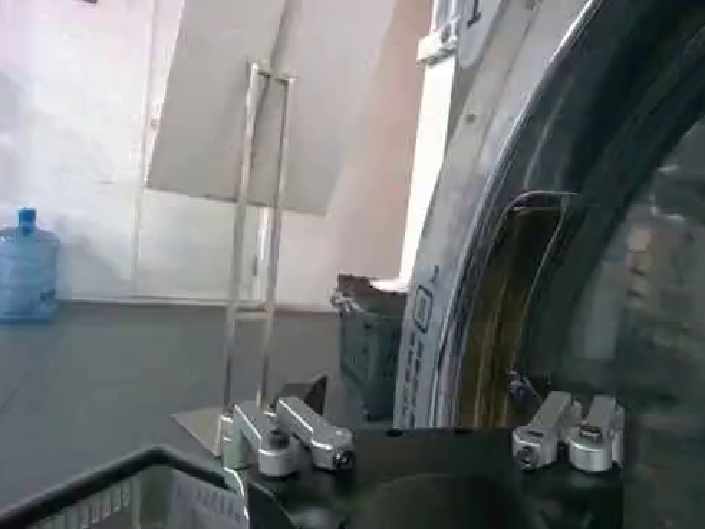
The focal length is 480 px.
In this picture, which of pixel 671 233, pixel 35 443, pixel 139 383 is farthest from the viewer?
pixel 139 383

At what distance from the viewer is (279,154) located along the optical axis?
4.656 ft

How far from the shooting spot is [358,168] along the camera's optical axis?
10.456ft

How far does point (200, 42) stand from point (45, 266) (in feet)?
5.742

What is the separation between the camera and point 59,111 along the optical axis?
279.6 centimetres

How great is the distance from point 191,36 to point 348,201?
80.81 inches

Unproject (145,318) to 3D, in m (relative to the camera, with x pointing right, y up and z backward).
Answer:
(-1.092, -0.288, -2.634)

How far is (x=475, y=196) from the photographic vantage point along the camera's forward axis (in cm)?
21.9

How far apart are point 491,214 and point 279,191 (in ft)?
4.118

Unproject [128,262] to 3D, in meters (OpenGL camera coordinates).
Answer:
(-1.326, 0.011, -2.966)

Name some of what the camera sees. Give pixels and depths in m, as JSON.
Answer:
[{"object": "recessed handle", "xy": [510, 311], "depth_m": 0.235}]

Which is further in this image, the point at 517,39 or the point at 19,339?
the point at 19,339

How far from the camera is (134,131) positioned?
291.2 centimetres

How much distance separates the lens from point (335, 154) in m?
1.550

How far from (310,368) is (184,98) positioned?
118.1 cm

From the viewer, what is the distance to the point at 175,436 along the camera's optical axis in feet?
4.234

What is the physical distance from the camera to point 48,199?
9.236 ft

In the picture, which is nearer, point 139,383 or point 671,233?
point 671,233
